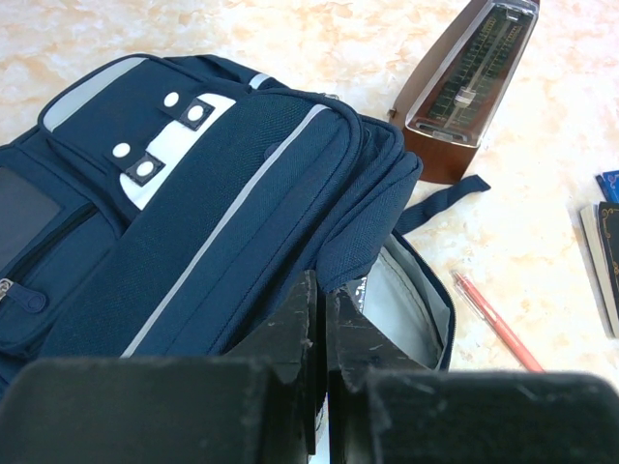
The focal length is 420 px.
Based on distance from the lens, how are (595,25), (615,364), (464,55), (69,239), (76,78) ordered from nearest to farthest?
1. (69,239)
2. (464,55)
3. (615,364)
4. (76,78)
5. (595,25)

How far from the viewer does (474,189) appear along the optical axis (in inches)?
18.20

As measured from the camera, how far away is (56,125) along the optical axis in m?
0.343

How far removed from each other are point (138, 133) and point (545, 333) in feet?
1.412

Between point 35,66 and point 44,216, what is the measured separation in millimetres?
260

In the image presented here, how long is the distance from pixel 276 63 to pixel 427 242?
11.01 inches

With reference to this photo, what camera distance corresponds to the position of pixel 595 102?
53.8 centimetres

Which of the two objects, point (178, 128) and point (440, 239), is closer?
point (178, 128)

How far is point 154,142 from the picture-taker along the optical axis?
0.347 meters

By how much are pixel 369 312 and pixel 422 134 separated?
0.183 m

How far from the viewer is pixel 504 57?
32.9 cm

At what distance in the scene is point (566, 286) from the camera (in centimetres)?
43.9

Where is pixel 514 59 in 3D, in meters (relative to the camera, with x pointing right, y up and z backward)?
(0.165, 0.139, -0.329)

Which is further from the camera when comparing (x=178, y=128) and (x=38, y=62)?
(x=38, y=62)

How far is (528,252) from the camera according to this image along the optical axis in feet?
1.474

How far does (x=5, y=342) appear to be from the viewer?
277mm

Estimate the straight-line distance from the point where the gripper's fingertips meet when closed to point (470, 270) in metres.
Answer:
0.331

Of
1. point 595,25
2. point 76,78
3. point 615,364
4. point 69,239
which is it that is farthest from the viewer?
point 595,25

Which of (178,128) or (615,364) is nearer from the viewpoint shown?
(178,128)

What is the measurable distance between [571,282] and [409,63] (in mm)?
324

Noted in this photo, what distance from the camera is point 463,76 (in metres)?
0.356

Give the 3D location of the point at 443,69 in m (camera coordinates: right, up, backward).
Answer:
(0.116, 0.142, -0.359)

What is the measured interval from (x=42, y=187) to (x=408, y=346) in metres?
0.328

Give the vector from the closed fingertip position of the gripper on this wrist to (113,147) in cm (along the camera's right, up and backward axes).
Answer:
(-16.3, 8.8, -19.1)

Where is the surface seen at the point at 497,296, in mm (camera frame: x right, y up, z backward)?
(195, -67, -428)

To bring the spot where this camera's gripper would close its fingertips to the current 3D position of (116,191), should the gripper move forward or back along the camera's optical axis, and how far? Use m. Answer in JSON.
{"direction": "forward", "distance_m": 0.177}

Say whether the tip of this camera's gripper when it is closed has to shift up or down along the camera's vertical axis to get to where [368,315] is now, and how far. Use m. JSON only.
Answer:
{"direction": "down", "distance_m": 0.057}
